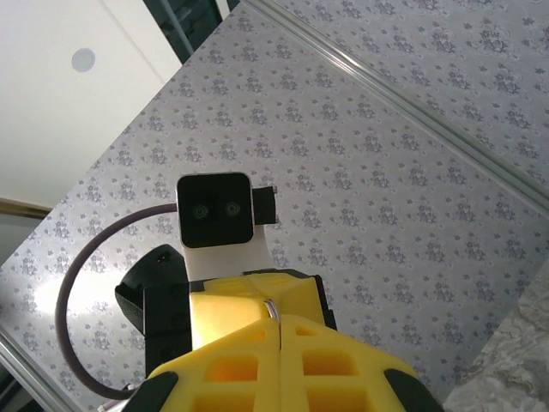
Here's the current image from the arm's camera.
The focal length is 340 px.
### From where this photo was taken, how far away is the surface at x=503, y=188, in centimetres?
75.6 cm

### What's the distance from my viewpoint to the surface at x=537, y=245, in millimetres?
730 mm

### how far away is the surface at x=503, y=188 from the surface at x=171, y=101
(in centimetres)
82.4 cm

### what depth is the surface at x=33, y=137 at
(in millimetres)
1768 mm

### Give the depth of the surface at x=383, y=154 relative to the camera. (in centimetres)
79.1 cm

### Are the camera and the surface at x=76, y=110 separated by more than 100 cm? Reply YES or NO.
YES

